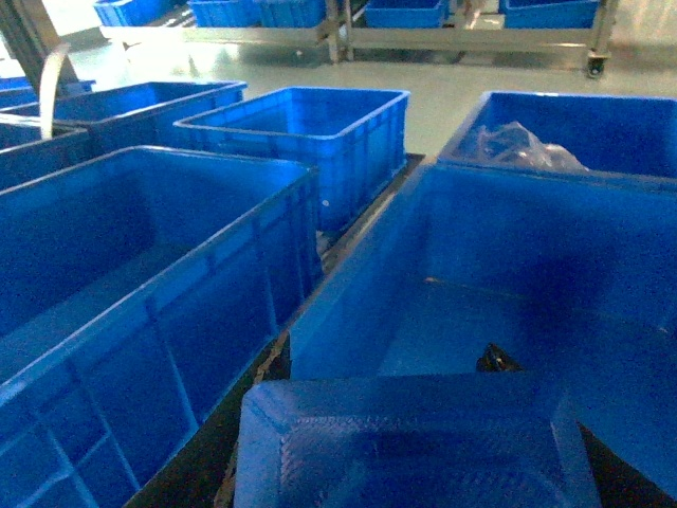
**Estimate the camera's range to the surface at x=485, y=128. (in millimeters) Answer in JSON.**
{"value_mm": 761}

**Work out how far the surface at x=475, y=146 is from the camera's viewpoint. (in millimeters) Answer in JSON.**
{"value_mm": 690}

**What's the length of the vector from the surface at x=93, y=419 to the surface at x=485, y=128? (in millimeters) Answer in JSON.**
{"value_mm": 722}

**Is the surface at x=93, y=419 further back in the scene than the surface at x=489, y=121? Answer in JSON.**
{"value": false}

